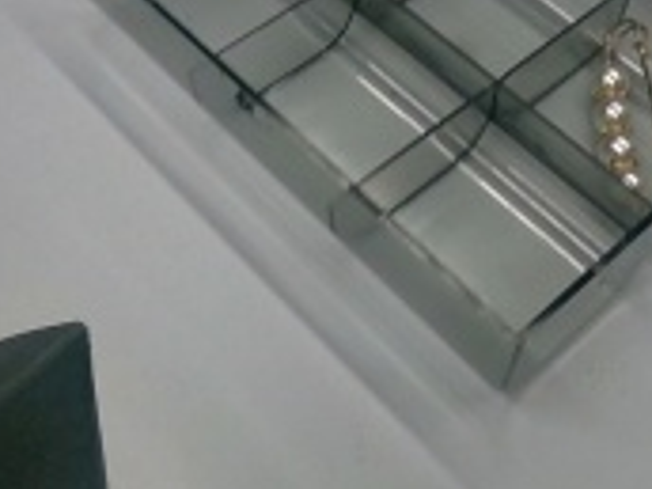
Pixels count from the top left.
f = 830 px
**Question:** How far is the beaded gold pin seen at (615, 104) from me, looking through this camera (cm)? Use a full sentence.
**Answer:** The beaded gold pin seen at (615, 104) has a depth from the camera of 24.1 centimeters.

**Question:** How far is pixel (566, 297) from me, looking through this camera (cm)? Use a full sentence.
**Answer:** Pixel (566, 297) has a depth from the camera of 17.0 centimeters.

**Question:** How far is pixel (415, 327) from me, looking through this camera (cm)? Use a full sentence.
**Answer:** Pixel (415, 327) has a depth from the camera of 21.6 centimeters.

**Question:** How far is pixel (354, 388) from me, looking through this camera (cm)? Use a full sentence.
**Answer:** Pixel (354, 388) has a depth from the camera of 20.9 centimeters.

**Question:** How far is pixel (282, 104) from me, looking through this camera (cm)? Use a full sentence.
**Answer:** Pixel (282, 104) has a depth from the camera of 25.7 centimeters.

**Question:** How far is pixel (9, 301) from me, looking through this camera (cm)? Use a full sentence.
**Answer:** Pixel (9, 301) has a depth from the camera of 22.9 centimeters.

